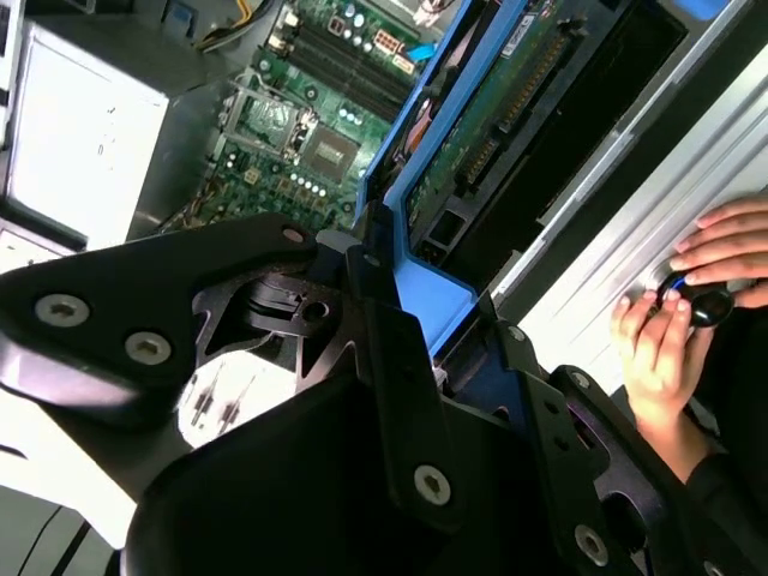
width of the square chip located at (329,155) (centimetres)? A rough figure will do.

Approx. 4 cm

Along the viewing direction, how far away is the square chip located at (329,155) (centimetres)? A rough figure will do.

Approx. 42 cm

